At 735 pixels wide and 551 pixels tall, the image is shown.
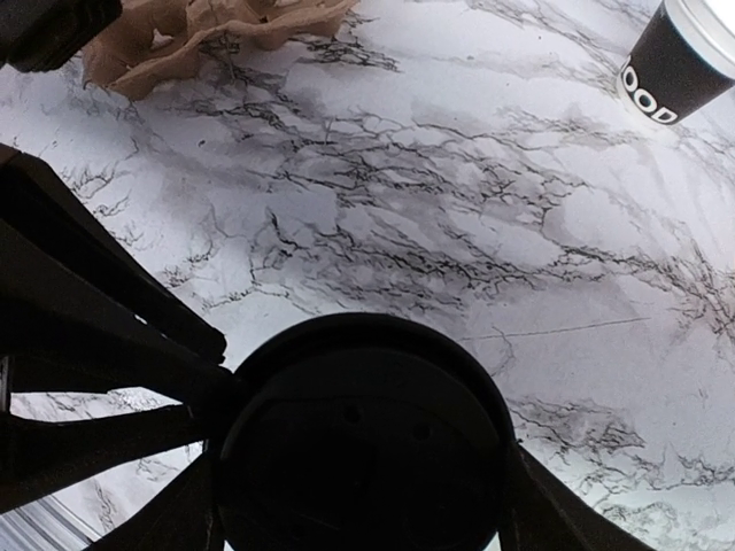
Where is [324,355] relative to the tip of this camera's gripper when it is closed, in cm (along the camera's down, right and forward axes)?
(-3.2, -0.9, 0.1)

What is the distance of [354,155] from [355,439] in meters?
0.19

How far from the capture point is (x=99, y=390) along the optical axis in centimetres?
9.5

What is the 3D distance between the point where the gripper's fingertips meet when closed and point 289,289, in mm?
141

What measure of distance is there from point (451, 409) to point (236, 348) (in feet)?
0.51

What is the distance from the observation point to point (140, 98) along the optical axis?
9.88 inches

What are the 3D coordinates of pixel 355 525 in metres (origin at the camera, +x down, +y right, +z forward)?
(0.062, -0.001, 0.083)

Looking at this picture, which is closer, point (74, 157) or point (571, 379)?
point (571, 379)

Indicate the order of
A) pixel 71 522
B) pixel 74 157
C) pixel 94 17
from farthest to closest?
pixel 74 157 → pixel 71 522 → pixel 94 17

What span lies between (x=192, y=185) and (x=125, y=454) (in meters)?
0.20

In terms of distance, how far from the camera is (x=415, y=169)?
0.777 ft

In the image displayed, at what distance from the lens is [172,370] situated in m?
0.07

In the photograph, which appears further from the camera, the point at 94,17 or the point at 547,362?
the point at 547,362

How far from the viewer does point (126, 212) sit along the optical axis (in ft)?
0.77

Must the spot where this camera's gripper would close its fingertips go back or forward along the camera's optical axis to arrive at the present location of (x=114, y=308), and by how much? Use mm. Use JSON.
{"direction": "back", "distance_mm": 28}

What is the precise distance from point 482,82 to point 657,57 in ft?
0.44

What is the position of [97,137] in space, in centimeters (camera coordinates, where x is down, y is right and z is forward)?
(-10.3, -20.0, 24.7)

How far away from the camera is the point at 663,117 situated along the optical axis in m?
0.22

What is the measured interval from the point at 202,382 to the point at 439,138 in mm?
213

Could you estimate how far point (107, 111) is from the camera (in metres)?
0.25

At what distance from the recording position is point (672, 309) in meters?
0.22

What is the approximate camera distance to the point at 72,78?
0.26 m

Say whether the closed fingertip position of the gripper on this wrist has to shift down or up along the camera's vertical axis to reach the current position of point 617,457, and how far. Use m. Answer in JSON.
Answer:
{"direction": "down", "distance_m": 0.068}

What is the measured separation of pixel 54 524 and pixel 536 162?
0.43 m

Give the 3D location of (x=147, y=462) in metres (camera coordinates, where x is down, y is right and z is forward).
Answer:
(0.117, -0.130, 0.202)

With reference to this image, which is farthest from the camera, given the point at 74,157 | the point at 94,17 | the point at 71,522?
the point at 74,157

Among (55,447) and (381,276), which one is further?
(381,276)
